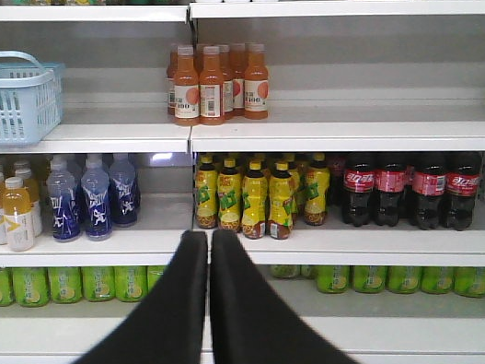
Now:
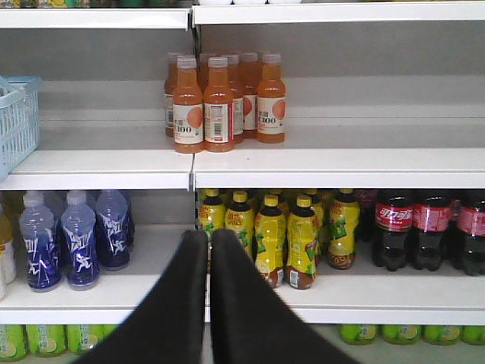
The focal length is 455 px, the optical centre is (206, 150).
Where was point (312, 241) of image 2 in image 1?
[289, 198]
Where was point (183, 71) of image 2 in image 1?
[182, 57]
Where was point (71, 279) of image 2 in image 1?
[89, 232]
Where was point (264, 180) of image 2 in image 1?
[249, 144]
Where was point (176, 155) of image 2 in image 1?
[176, 127]
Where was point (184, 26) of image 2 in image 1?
[183, 19]
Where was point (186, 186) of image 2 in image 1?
[184, 150]
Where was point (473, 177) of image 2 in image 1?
[417, 142]
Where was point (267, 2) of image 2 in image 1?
[251, 0]
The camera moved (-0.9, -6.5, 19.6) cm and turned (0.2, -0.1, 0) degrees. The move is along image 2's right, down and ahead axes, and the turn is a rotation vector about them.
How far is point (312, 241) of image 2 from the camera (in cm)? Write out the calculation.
In image 1: (289, 198)
Lens distortion: small
Corrected for the turn = (289, 198) rotated by (-0.2, 0.1, 0) degrees = (290, 200)
Disparity in y = 200 - 241 = -41 px
Pixels from centre = 200 - 150 = 50 px
Depth = (focal length * move down - pixels from centre * move ahead) / disparity = (455 * (-6.5) - 50 * 19.6) / (-41) = (-2957.5 - 980) / (-41) = -3937.5 / (-41) = 96.0 cm
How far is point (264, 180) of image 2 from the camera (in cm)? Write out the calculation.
In image 1: (249, 144)
Lens distortion: small
Corrected for the turn = (249, 144) rotated by (-0.2, 0.1, 0) degrees = (250, 146)
Disparity in y = 146 - 180 = -34 px
Pixels from centre = 146 - 150 = -4 px
Depth = (focal length * move down - pixels from centre * move ahead) / disparity = (455 * (-6.5) - (-4) * 19.6) / (-34) = (-2957.5 - (-78.4)) / (-34) = -2879.1 / (-34) = 84.7 cm
